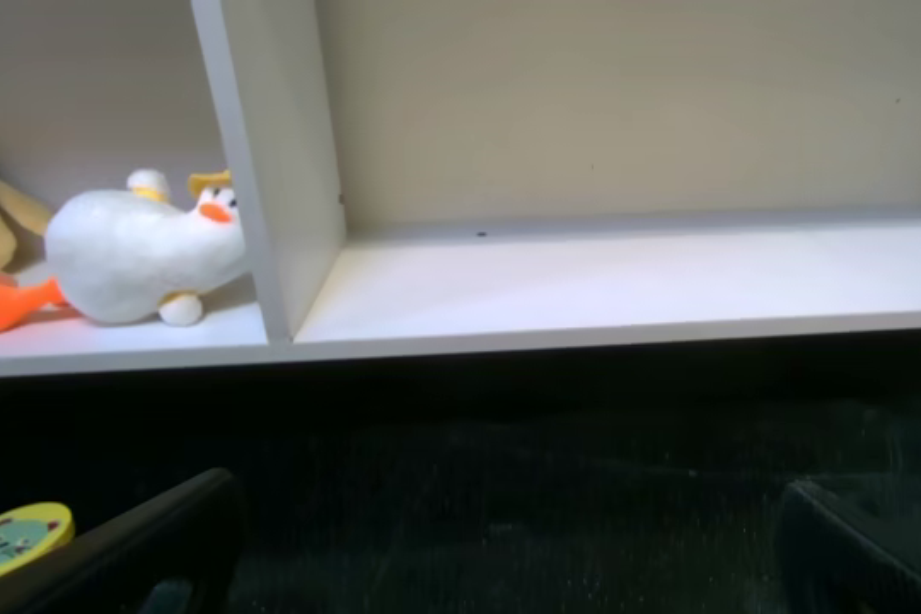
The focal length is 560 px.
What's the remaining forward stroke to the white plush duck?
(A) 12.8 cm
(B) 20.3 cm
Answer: (B) 20.3 cm
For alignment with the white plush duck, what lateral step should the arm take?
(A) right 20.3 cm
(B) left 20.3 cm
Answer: (B) left 20.3 cm
